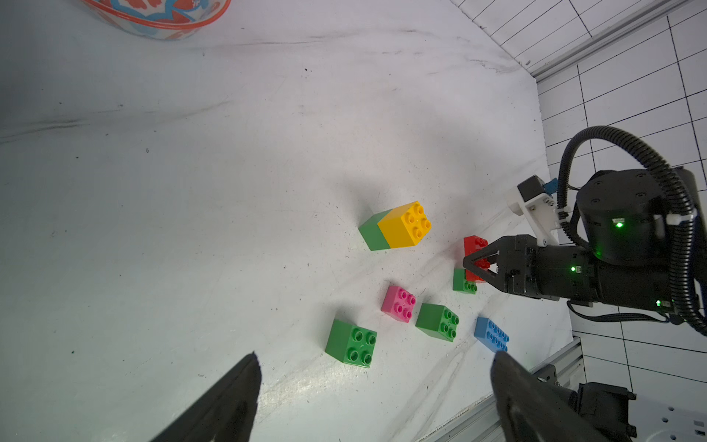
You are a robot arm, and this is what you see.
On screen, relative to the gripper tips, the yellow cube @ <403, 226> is higher.
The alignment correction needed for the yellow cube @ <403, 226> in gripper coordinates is 3.7 centimeters right and 2.3 centimeters down.
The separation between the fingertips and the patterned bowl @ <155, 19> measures 28.4 centimeters.
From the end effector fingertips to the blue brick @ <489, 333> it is 37.2 centimeters.
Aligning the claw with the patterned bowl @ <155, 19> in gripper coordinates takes 16.9 centimeters left and 13.4 centimeters up.
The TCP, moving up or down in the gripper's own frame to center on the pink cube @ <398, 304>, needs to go 12.6 centimeters down.
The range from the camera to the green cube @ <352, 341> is 23.0 centimeters.
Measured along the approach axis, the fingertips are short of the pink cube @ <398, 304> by 15.8 centimeters.
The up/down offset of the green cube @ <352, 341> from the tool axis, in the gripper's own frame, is 10.9 centimeters down.
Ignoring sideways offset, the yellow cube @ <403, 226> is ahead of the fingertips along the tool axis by 14.9 centimeters.
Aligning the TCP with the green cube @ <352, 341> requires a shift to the left.
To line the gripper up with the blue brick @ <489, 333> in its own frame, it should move 19.5 centimeters right and 23.5 centimeters down.
